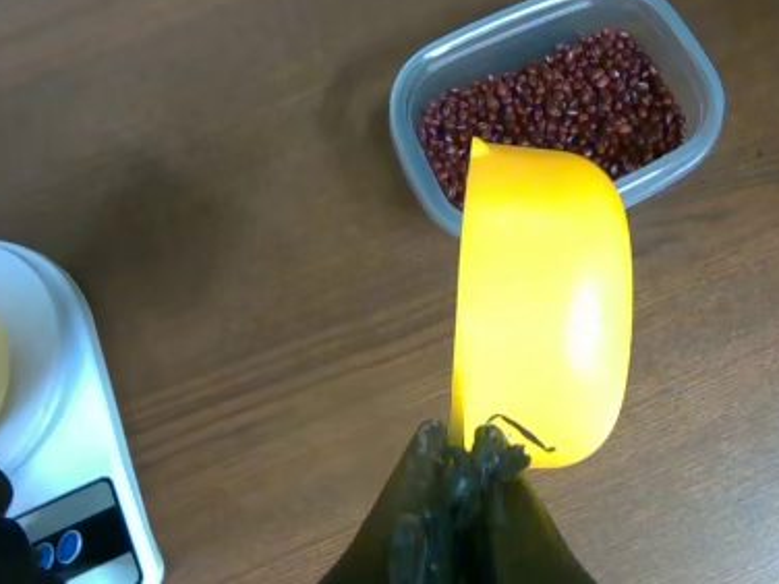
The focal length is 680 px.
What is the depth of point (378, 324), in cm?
37.7
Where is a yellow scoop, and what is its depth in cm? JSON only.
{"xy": [543, 326], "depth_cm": 9.5}
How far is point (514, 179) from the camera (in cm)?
10.5
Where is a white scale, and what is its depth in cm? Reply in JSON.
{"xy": [54, 442], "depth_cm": 34.1}
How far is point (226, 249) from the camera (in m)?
0.397
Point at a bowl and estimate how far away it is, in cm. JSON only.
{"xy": [516, 36], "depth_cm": 36.4}
